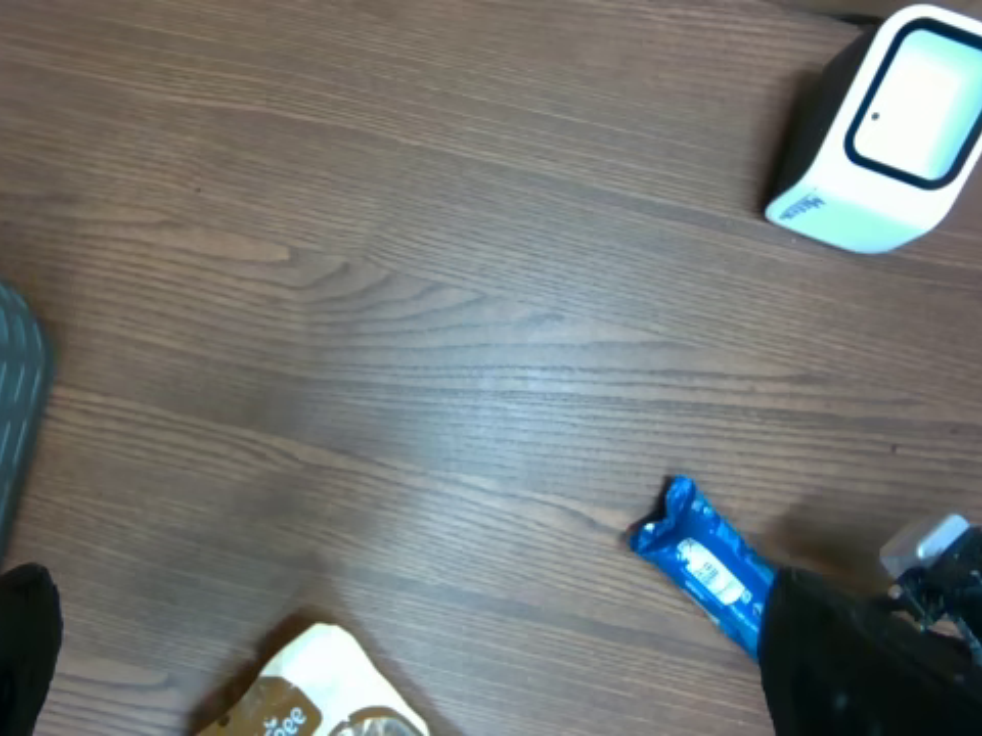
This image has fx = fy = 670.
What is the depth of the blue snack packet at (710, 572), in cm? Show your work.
Actual size ~ 4.9 cm
Edge pixels: (690, 595), (742, 538)
Size in the image = sqrt((742 - 690)**2 + (595 - 538)**2) = 77 px
Distance from the camera = focal length * actual size / size in the image = 670 * 4.9 / 77 = 42.6 cm
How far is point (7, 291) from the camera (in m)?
0.362
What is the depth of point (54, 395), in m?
0.429
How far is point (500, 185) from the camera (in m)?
0.453
